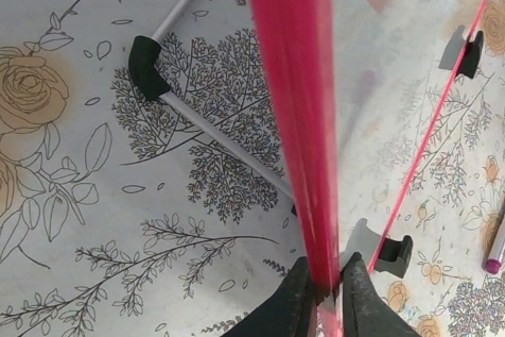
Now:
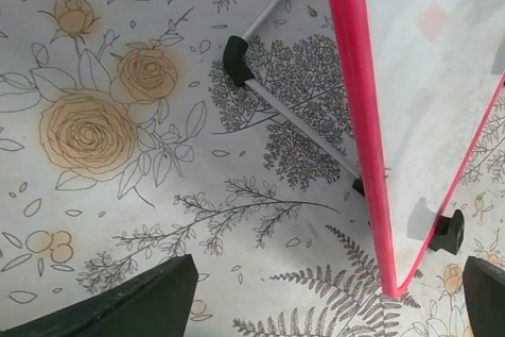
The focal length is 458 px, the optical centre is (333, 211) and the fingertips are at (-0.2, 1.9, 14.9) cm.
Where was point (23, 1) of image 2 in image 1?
out of view
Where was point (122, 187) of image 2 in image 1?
[1, 249]
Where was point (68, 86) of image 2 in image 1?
out of view
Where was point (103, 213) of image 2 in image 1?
out of view
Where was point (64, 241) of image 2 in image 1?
out of view
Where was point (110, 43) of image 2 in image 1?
out of view
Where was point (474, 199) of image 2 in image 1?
[418, 208]
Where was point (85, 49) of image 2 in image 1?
out of view
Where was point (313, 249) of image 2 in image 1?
[250, 289]
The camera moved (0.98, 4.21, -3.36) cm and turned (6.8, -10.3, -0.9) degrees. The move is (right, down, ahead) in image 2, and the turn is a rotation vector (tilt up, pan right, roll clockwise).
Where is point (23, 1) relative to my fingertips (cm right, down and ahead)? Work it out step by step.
In image 1: out of view, so can't triangulate
Estimated depth: about 19.8 cm
Right of the camera: about -13.6 cm
Down from the camera: about -9.2 cm
Offset = (right, down, depth) - fingertips = (-13.6, -9.2, 19.8) - (-0.2, 1.9, 14.9) = (-13.4, -11.1, 4.9) cm
If I closed now, would that point be between the fingertips? no
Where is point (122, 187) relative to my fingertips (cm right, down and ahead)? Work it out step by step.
In image 1: (1, 249)
Lens distortion: small
Without the rotation = (1, 249) rotated by (-6.8, 10.3, 0.9) degrees = (108, 294)
Parallax in y = 294 - 187 = 107 px
Pixels from centre = 294 - 211 = 83 px
Depth = (focal length * move down - pixels from centre * move ahead) / parallax = (458 * 4.21 - 83 * (-3.36)) / 107 = (1928.18 - (-278.88)) / 107 = 2207.06 / 107 = 20.6 cm
Right of the camera = (x - centre x) * depth / focal length = (122 - 333) * 20.6 / 458 = -9.5 cm
Down from the camera = (y - centre y) * depth / focal length = (187 - 211) * 20.6 / 458 = -1.1 cm
Offset = (right, down, depth) - fingertips = (-9.5, -1.1, 20.6) - (-0.2, 1.9, 14.9) = (-9.3, -3.0, 5.7) cm
If I closed now, would that point be between the fingertips? no
